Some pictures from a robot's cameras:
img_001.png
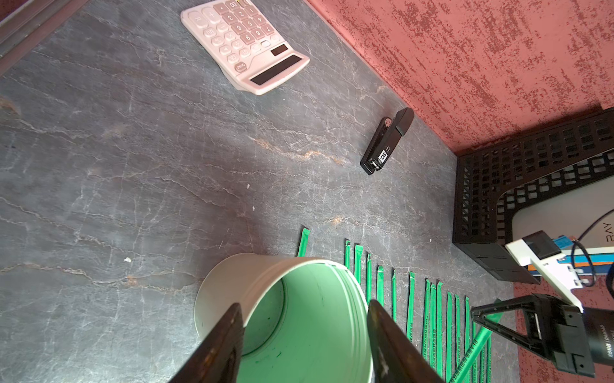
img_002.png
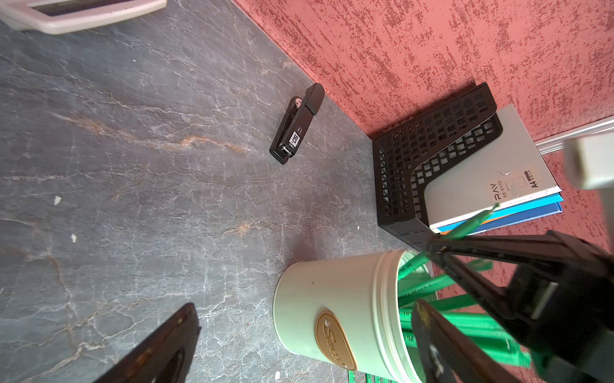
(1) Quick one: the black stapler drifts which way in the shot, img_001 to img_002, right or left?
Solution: left
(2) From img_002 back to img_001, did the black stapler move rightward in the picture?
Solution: yes
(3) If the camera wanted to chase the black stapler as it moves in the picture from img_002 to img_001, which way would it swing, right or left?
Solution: right
